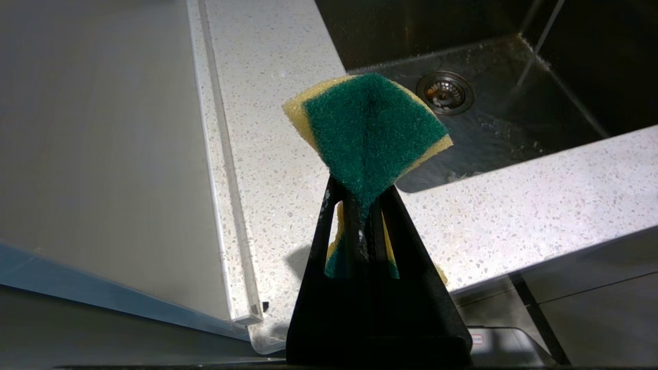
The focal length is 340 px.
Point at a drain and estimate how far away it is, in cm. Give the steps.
Position in the image: (444, 90)
Edge pixels: (428, 74), (465, 110)
Apparent span = √((465 - 428)² + (110 - 74)²) = 52 px
Real span ≈ 11.2 cm
Depth = focal length × real span / apparent span = 340 × 11.2 / 52 = 73.2 cm
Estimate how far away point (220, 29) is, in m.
0.46
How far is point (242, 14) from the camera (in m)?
0.47
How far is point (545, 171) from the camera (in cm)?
33.0
